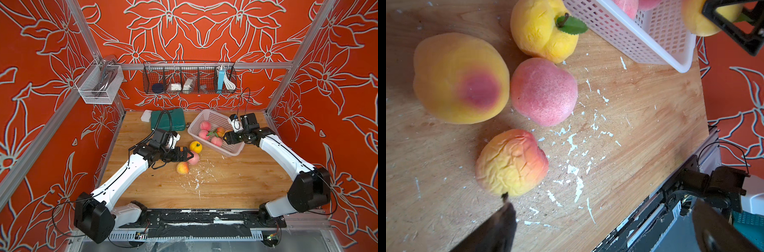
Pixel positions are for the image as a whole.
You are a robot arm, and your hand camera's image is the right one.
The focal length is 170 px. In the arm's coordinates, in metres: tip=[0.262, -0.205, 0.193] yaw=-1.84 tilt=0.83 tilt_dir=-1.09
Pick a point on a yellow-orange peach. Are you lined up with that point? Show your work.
Yellow-orange peach: at (705, 3)
Where the gripper would land if it went straight down: (535, 171)
Offset right in the image ≈ 0.173 m
Offset up in the image ≈ 0.189 m
Image right, in the arm's axes = (cos(yaw), sin(yaw)) = (cos(-1.84), sin(-1.84)) = (-0.266, -0.964)
Image up, in the arm's axes = (-sin(yaw), cos(yaw)) = (0.964, -0.266)
Move = offset right * image right + offset up * image up = 0.173 * (-0.266, -0.964) + 0.189 * (0.964, -0.266) = (0.136, -0.217) m
Goal = tip + move = (0.262, -0.205) + (0.136, -0.217) = (0.398, -0.422) m
Length of the move = sqrt(0.136^2 + (-0.217)^2) = 0.256 m
Lined up (within 0.02 m)? 0.256 >= 0.02, so no
